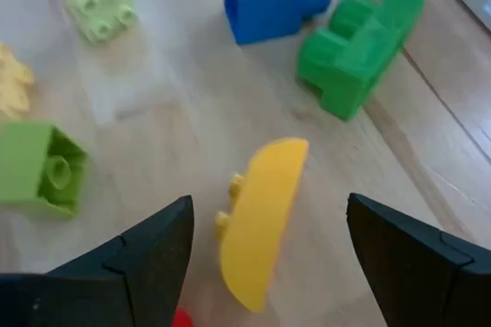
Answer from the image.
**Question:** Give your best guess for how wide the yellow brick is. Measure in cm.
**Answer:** 2.0 centimetres

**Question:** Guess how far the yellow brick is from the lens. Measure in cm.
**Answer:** 10.3 centimetres

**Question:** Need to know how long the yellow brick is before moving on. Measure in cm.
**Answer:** 5.6 centimetres

